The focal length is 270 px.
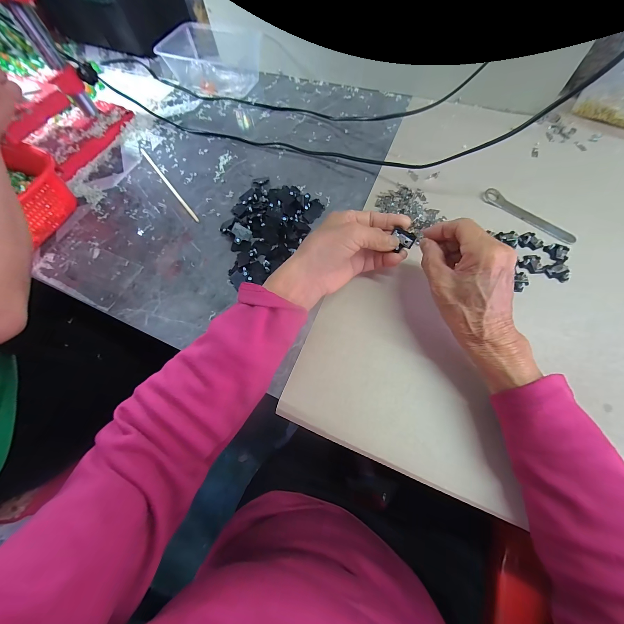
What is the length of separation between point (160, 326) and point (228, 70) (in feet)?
1.655

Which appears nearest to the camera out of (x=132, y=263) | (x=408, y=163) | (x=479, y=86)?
(x=132, y=263)

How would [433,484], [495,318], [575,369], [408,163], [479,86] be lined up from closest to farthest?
[495,318] → [433,484] → [575,369] → [408,163] → [479,86]

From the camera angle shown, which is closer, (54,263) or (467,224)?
(467,224)

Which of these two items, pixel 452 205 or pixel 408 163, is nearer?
pixel 452 205

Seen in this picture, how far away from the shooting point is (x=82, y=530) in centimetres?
15.9

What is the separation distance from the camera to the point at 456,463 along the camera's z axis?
23.4 centimetres

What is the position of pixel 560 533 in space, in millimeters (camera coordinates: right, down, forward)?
(170, 151, 182)

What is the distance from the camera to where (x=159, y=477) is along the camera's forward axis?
212 millimetres

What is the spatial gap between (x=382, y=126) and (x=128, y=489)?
1.782ft

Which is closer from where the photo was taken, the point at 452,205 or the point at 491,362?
the point at 491,362

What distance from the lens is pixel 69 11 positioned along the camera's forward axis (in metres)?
0.527

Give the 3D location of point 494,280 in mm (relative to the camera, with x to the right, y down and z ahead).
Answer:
(140, -24, 204)

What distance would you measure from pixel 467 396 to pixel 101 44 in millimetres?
929

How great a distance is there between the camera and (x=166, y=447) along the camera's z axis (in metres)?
0.220

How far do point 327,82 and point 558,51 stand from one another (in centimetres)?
36.2

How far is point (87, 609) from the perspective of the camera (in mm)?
147

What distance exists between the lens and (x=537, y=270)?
30.3 cm

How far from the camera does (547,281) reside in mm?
297

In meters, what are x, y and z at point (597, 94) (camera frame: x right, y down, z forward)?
(0.427, -0.326, 0.397)

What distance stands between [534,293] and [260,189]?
1.196 feet

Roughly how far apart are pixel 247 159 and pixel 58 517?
1.448 ft

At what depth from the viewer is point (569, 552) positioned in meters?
0.178
